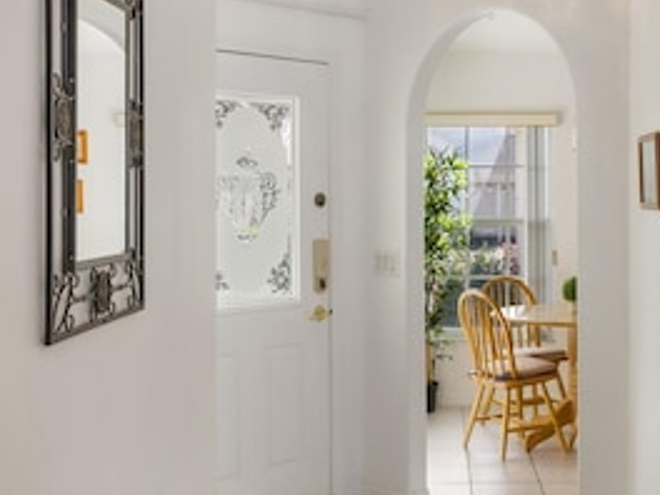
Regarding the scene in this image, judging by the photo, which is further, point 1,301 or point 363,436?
point 363,436

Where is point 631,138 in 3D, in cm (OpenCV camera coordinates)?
(111, -40, 349)

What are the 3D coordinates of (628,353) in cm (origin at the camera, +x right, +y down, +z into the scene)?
(111, 39, 355)

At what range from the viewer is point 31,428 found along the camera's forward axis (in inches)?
66.1

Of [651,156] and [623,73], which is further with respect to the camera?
[623,73]

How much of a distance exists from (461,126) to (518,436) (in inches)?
90.3

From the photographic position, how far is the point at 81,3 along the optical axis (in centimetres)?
183

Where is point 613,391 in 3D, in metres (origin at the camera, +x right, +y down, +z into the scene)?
(1.07, 0.54, 3.63)

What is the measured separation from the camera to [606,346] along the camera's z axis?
3630 mm

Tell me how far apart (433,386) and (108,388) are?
15.9ft

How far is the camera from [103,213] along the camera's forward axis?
6.57ft

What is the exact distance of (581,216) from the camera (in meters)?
3.67

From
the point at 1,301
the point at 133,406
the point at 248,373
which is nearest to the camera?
the point at 1,301

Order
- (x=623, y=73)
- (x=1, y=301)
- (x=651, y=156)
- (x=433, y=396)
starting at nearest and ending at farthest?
(x=1, y=301)
(x=651, y=156)
(x=623, y=73)
(x=433, y=396)

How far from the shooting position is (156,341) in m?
2.41

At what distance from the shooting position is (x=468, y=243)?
700 centimetres

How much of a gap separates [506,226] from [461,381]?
3.80 ft

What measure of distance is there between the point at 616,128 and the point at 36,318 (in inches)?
98.2

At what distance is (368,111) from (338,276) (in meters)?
0.76

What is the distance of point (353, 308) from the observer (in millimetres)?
4460

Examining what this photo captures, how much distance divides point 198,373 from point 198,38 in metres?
0.94

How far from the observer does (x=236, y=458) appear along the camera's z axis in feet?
13.5

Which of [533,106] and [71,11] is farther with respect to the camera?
[533,106]
